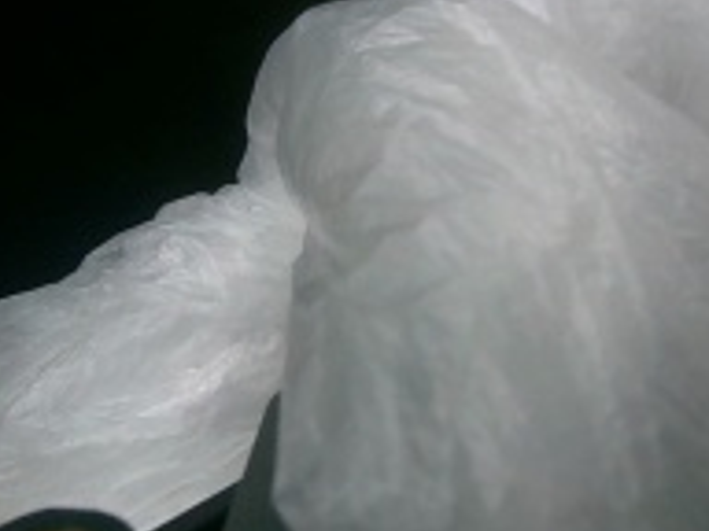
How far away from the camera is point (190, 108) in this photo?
4.695 feet

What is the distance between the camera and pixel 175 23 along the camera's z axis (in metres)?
1.36

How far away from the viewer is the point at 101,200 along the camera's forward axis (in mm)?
1405

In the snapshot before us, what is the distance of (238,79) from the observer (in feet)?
4.78

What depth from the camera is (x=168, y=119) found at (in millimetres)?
1417
